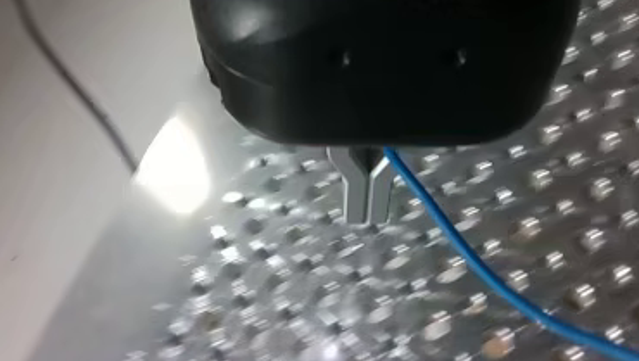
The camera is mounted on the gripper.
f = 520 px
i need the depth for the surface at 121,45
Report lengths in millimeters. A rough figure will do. ~315 millimeters
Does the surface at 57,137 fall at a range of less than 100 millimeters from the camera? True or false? false
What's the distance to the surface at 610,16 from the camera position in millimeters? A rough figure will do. ~220 millimeters
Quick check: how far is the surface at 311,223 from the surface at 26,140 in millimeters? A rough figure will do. ~182 millimeters
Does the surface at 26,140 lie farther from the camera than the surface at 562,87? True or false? true
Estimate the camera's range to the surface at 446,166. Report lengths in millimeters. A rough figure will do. ~205 millimeters
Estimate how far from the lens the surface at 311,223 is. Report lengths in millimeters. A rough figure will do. ~209 millimeters
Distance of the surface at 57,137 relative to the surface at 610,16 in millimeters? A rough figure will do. ~275 millimeters
